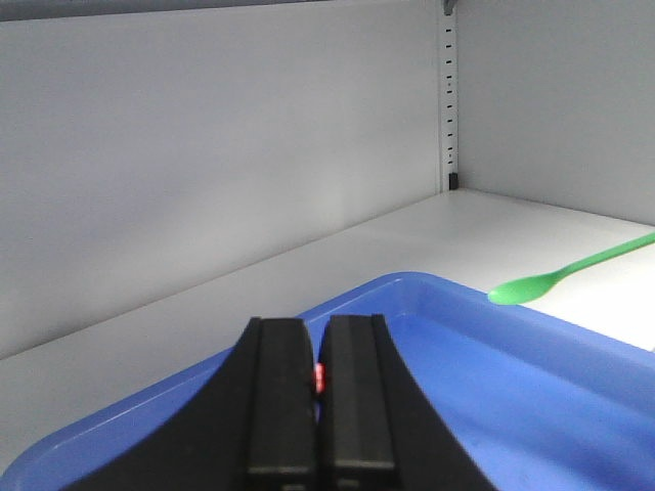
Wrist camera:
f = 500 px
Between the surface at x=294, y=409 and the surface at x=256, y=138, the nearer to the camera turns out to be the surface at x=294, y=409.
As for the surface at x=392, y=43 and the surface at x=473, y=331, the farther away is the surface at x=392, y=43.
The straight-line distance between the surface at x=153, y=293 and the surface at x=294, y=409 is 458 mm.
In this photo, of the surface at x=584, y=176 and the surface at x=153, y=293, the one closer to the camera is the surface at x=153, y=293.
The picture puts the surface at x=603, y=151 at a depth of 566 mm.
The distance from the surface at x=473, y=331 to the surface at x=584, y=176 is 319 mm.
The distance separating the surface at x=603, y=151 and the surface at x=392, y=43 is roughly 273 mm.
